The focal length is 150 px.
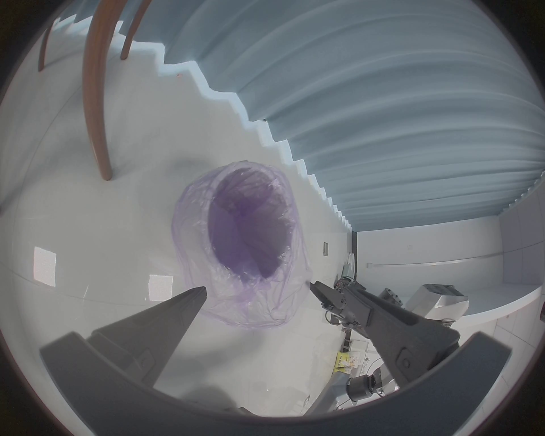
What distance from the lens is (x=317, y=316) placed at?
1.016 metres

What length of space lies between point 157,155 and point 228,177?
0.270m

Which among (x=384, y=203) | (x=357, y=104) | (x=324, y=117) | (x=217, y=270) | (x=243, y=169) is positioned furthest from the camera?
(x=384, y=203)

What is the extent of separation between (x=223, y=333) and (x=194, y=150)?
60.7 centimetres

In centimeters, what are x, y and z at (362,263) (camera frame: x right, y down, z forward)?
(150.1, 75.5, 216.4)

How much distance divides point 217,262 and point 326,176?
1042 mm

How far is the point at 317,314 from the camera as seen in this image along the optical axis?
1027 mm

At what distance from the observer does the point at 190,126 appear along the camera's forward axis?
38.9cm

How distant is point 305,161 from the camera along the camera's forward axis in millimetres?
943

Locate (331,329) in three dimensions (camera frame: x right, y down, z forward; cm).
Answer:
(67.2, 126.8, 134.7)

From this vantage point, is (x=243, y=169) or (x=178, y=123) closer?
(x=243, y=169)

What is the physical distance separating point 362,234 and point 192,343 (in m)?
2.600

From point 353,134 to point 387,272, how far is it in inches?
91.94

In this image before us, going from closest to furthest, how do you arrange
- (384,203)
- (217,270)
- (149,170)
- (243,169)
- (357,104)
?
(217,270) → (243,169) → (149,170) → (357,104) → (384,203)

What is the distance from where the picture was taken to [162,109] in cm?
31.1

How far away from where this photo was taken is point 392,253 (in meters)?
1.897

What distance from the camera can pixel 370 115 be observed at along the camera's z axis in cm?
50.3

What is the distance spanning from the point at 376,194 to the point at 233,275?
1.364 metres

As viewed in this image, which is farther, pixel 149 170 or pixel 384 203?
pixel 384 203

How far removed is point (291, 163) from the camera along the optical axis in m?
0.876

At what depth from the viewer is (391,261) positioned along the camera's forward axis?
1.889 m

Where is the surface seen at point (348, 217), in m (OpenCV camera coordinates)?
(0.992, -0.002, 1.799)

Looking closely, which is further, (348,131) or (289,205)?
(348,131)
